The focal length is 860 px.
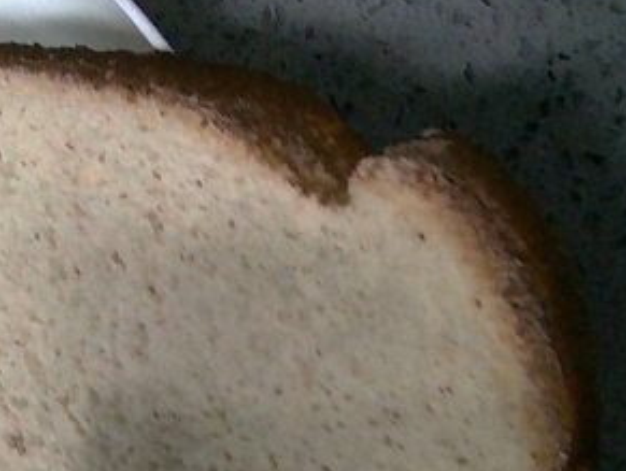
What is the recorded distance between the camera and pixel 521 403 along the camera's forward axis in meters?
0.084

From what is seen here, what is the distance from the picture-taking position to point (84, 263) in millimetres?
110

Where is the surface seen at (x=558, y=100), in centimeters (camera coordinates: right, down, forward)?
(3.2, -1.8, 11.7)

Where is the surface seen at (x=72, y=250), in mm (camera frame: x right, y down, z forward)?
(-32, 2, 111)

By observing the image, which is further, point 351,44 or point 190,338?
point 351,44

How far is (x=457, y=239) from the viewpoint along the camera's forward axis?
0.278 ft

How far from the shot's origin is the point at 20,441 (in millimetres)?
119

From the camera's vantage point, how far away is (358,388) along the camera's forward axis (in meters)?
0.092

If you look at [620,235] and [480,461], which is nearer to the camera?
[480,461]

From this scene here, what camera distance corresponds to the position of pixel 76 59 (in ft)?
0.358

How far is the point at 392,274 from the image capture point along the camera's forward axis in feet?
0.290

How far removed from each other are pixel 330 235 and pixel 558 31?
1.88 inches

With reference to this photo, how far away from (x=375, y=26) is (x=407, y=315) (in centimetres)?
5.3

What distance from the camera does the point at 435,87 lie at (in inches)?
4.82

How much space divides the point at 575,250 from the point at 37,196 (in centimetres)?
7.2

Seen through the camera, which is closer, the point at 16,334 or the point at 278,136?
the point at 278,136

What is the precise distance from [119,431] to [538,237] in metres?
0.059

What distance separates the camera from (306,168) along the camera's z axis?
0.092m

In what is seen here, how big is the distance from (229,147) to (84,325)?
3.4cm

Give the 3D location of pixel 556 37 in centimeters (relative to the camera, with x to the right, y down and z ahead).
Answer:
(3.2, -2.6, 11.7)
